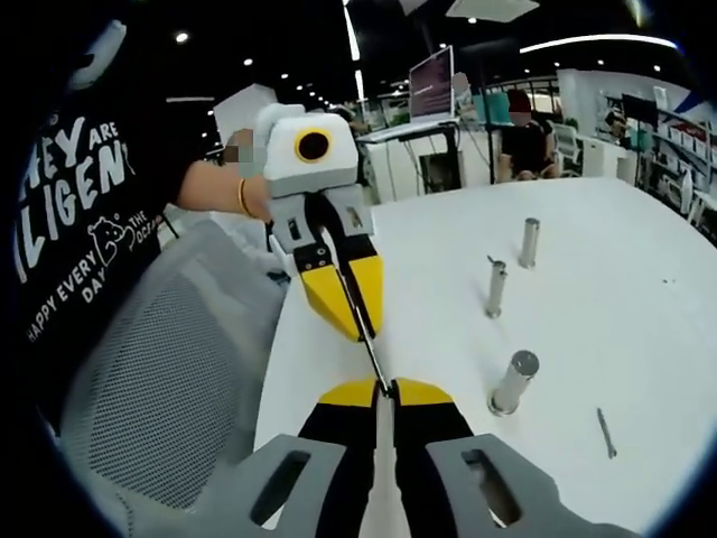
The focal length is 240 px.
- Need depth of the point at 484,204 from the camera.
A) 277 millimeters
B) 449 millimeters
C) 105 millimeters
D) 171 millimeters
- B) 449 millimeters
- Need depth of the point at 471,221 from the camera.
A) 398 millimeters
B) 704 millimeters
C) 128 millimeters
D) 225 millimeters
- A) 398 millimeters
- Need depth of the point at 244,298 from the camera.
A) 160 millimeters
B) 288 millimeters
C) 49 millimeters
D) 89 millimeters
- B) 288 millimeters
- Need depth of the point at 508,268 from the camera.
A) 276 millimeters
B) 886 millimeters
C) 1586 millimeters
D) 495 millimeters
- A) 276 millimeters
- Need depth of the point at 427,318 from the camera.
A) 244 millimeters
B) 68 millimeters
C) 36 millimeters
D) 129 millimeters
- A) 244 millimeters
- Need depth of the point at 522,195 from the camera.
A) 936 millimeters
B) 459 millimeters
- B) 459 millimeters
- For the log: distance between the point at 234,355 and the point at 427,318?
A) 630 millimeters
B) 229 millimeters
C) 380 millimeters
- B) 229 millimeters
